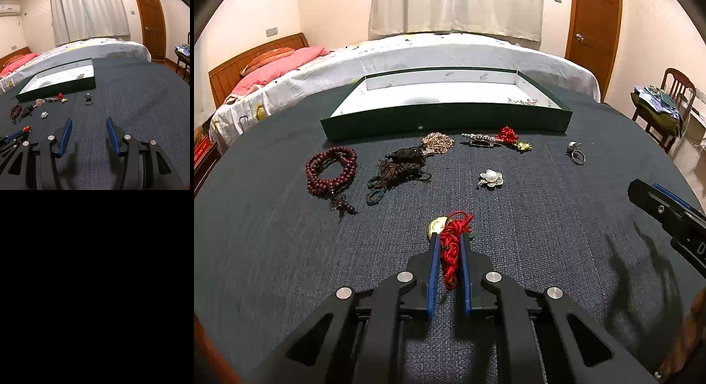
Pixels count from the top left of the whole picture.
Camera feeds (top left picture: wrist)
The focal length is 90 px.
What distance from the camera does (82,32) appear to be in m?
1.529

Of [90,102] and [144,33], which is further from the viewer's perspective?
[144,33]

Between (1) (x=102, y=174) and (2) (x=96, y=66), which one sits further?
(2) (x=96, y=66)

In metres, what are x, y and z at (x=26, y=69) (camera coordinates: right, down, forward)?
(-0.629, -0.249, 0.630)

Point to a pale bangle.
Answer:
(45,84)

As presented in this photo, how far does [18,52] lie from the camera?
1.332 metres

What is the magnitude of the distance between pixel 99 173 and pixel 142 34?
2.416 meters

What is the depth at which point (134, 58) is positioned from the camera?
475 mm

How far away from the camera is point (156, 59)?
1.895 meters

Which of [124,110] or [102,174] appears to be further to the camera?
[124,110]

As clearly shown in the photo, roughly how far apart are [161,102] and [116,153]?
0.596ft

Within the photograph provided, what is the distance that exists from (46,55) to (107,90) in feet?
3.447

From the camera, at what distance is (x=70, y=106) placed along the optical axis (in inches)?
8.38

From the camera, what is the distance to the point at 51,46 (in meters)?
1.749

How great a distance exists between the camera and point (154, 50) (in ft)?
5.763

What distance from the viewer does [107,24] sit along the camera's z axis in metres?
1.416

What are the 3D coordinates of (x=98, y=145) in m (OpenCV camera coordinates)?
(0.006, 0.081, 0.129)

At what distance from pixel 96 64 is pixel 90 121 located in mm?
326
